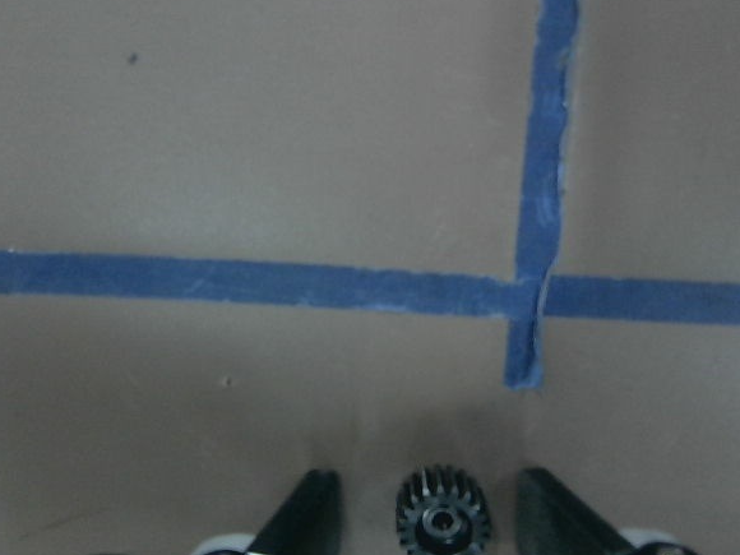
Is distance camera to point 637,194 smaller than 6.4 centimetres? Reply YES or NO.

NO

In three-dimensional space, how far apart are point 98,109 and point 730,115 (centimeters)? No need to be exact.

~14 centimetres

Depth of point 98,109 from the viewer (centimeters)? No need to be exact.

~13 centimetres

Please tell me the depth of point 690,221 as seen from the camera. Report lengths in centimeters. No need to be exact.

~14 centimetres

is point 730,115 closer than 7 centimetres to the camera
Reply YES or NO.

NO

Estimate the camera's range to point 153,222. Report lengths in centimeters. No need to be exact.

~14 centimetres

